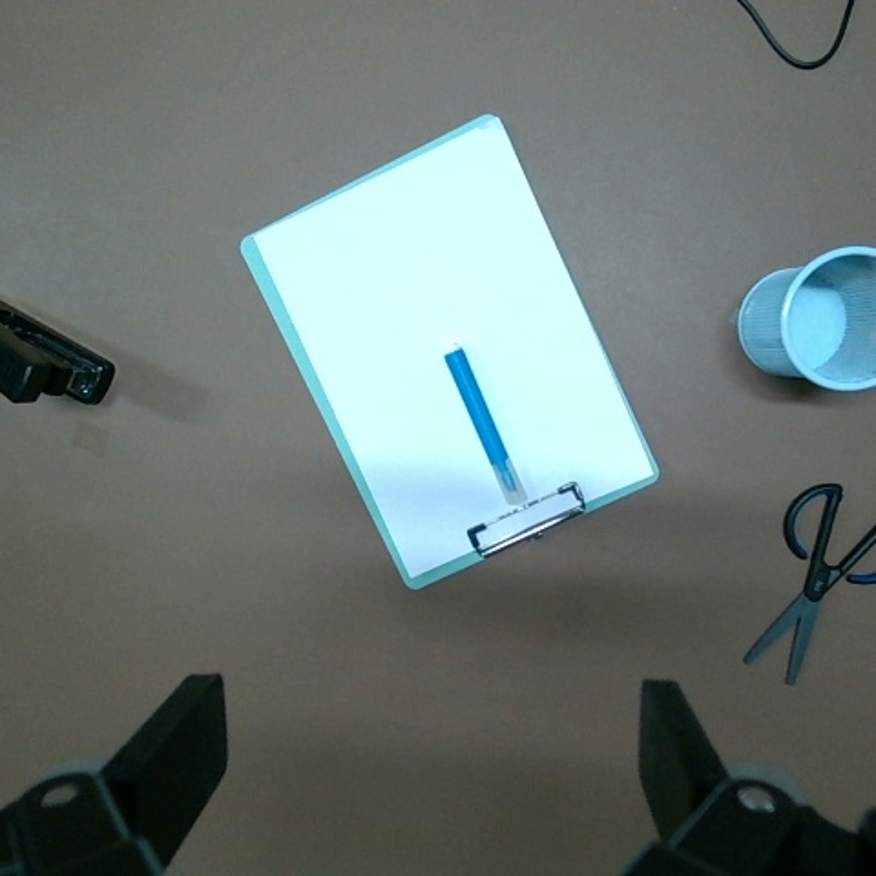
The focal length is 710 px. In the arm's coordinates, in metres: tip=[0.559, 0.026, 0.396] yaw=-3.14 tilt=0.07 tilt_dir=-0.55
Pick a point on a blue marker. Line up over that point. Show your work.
Blue marker: pixel (458, 365)
Going straight down, the gripper lands at: (496, 476)
Gap right in the picture ~ -0.028 m
Gap up in the picture ~ 0.086 m
Picture right, in the arm's axes = (cos(yaw), sin(yaw)) = (cos(-3.14), sin(-3.14)) = (-1.000, -0.002)
Picture up, in the arm's axes = (-sin(yaw), cos(yaw)) = (0.002, -1.000)
Move = gap right * picture right + gap up * picture up = -0.028 * (-1.000, -0.002) + 0.086 * (0.002, -1.000) = (0.028, -0.086) m
Target = tip + move = (0.559, 0.026) + (0.028, -0.086) = (0.587, -0.060) m
Distance to move = sqrt(0.028**2 + (-0.086)**2) = 0.090 m
Lined up to begin with (within 0.02 m)? 0.090 >= 0.02, so no
